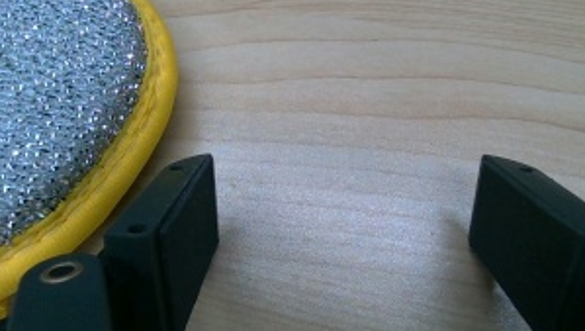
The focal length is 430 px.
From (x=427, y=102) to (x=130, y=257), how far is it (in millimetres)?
98

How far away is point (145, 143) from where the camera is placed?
11.0 cm

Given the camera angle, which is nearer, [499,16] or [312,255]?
[312,255]

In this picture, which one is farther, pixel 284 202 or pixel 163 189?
pixel 284 202

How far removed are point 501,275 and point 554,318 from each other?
15 mm

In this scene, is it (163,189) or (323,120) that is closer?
(163,189)

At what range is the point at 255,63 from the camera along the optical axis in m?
0.138

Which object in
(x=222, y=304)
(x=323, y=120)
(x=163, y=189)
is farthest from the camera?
(x=323, y=120)

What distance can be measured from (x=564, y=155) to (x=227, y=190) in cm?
9.8

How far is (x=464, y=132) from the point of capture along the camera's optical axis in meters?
0.125

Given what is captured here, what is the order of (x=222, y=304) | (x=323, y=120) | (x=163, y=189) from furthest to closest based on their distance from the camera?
(x=323, y=120) → (x=222, y=304) → (x=163, y=189)

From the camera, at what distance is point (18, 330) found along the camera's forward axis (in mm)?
53

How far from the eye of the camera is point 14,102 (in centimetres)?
10.0

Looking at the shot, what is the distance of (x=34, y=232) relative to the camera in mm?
94

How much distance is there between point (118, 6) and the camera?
118mm

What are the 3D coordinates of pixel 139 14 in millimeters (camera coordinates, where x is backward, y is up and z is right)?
(-124, 43, -44)

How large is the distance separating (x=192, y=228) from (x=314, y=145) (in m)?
0.055

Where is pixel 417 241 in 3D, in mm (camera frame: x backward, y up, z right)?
(-112, -20, 33)

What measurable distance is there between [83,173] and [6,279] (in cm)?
2.6

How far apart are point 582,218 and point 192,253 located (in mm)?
67

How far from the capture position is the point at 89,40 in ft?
0.362

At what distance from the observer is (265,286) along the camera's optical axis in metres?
0.108

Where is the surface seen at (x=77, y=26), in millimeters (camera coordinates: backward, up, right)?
(-112, 36, -55)
